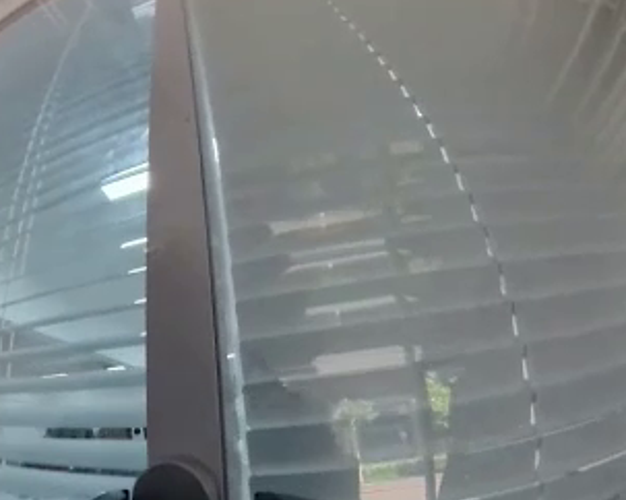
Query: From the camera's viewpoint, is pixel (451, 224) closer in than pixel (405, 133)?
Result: Yes.
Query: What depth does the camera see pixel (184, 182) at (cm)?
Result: 15.4cm.
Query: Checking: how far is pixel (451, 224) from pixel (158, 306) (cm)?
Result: 15.2cm.
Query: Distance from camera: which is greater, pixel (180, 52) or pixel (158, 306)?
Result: Pixel (180, 52).
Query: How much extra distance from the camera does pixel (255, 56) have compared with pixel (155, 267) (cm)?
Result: 11.1cm.
